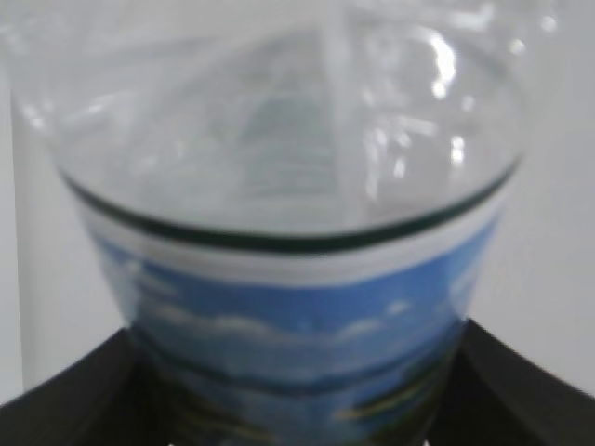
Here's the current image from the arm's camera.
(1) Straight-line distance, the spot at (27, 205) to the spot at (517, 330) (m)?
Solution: 0.415m.
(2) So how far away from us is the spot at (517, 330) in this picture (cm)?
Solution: 34.9cm.
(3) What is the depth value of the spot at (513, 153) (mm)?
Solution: 348mm.
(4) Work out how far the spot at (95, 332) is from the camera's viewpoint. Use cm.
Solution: 38.8cm.
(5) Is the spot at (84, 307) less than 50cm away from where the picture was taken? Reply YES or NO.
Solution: YES.
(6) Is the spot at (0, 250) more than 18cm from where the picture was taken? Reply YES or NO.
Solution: YES.
